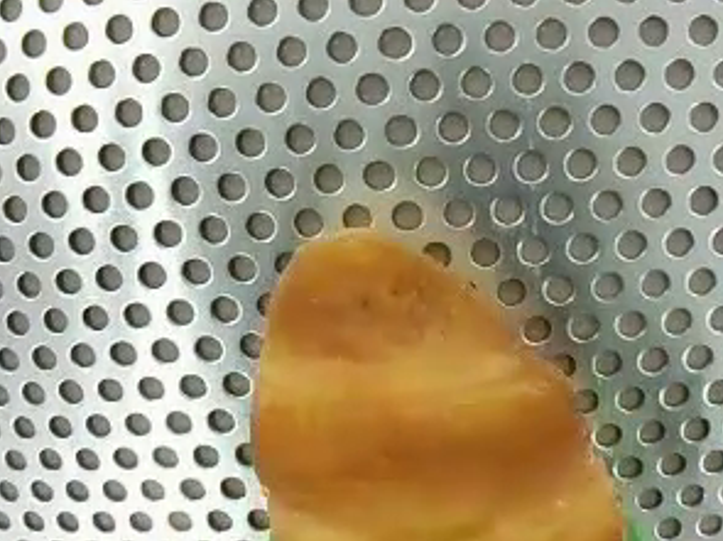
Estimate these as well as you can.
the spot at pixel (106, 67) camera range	14.3 cm
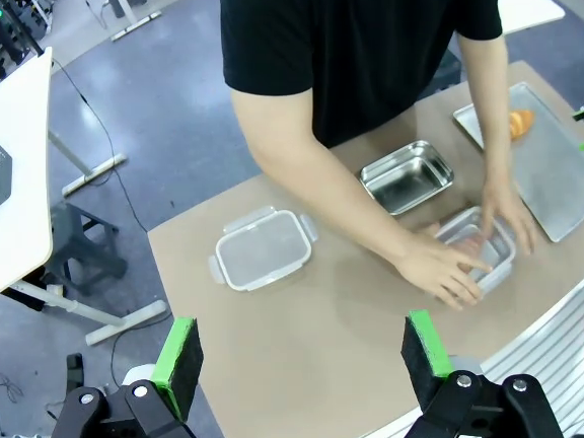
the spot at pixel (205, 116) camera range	213.9 cm
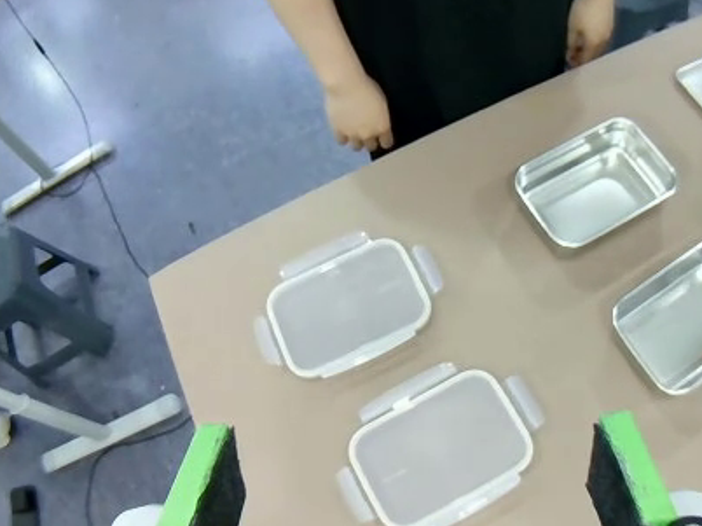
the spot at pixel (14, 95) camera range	243.8 cm
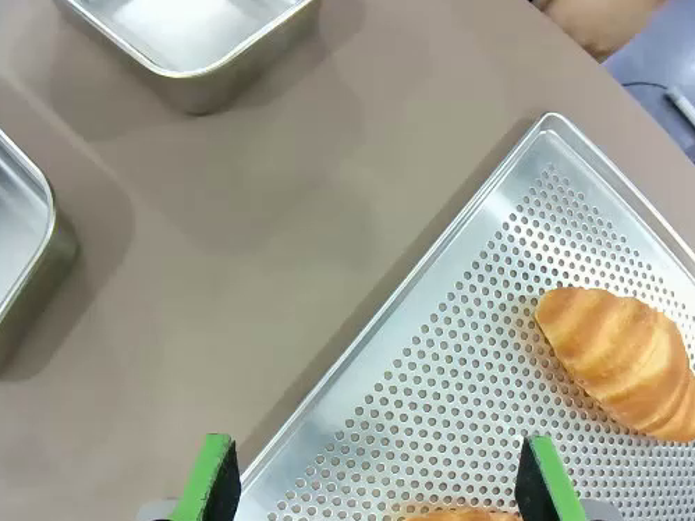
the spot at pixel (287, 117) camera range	28.0 cm
